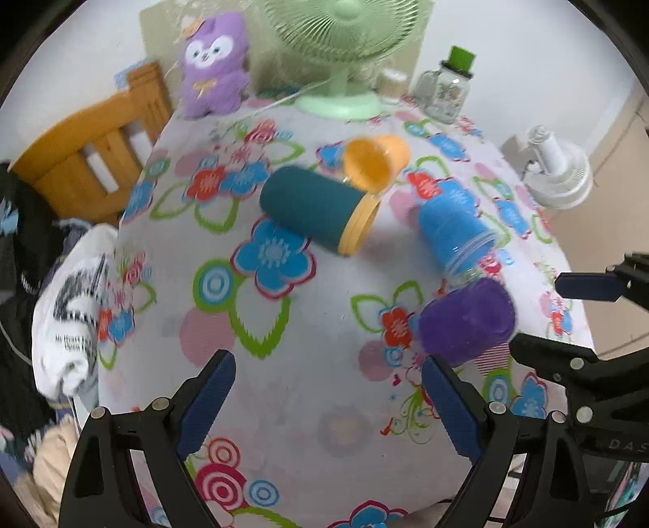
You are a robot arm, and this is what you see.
What distance separates the blue cup located at (454, 232) from the orange cup located at (375, 163)?
Answer:
12.4 cm.
What is the distance between the camera and the orange cup located at (375, 163)?
Answer:
26.6 cm.
I want to know how far the blue cup located at (454, 232) is from the camera.
Answer:
21.4 cm.
I want to know how far pixel (256, 412) is from the camera.
Answer:
18.6 cm.
Which of pixel (308, 358) and pixel (316, 117) is at the front, depth-wise?
Answer:
Pixel (308, 358).
Work out how far pixel (297, 106) is from the camera's viewpoint.
Answer:
38.4 cm.
From where the camera sits, does pixel (259, 249) lie nearer than pixel (428, 87)?
Answer:
Yes.
Find the distance between pixel (316, 117) and pixel (259, 249).
Answer:
28.8 cm.
